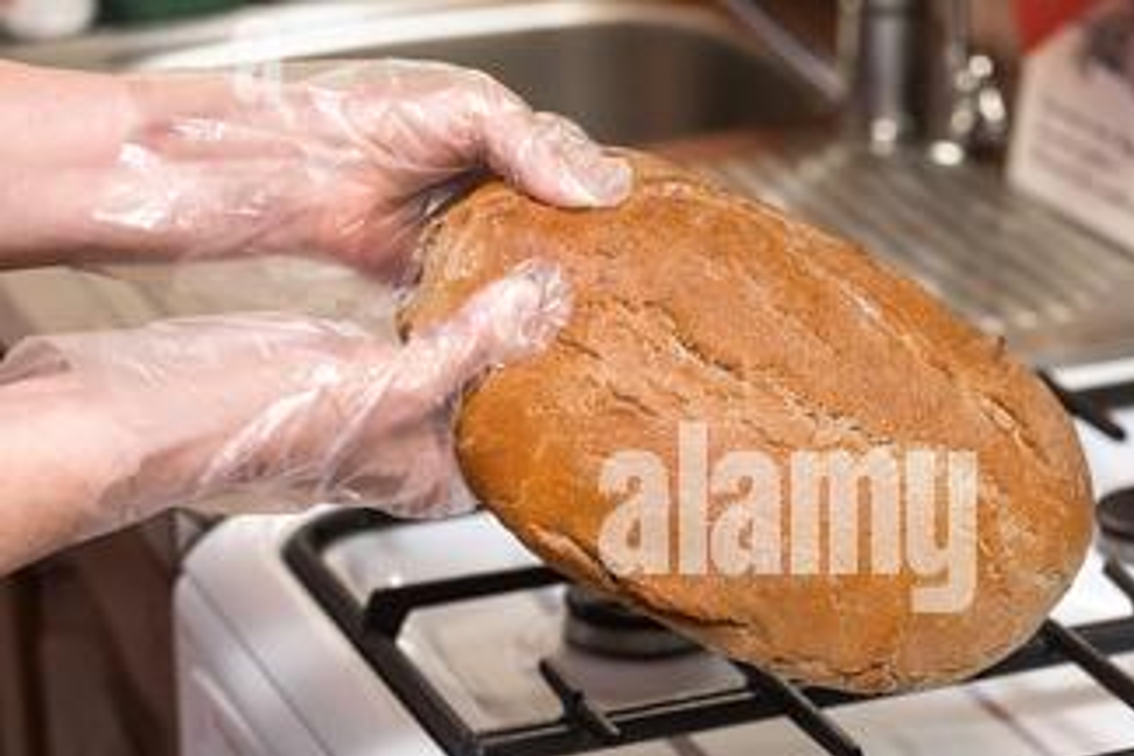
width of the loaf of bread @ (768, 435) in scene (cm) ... 15
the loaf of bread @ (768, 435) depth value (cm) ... 185
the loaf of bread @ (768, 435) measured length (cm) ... 27
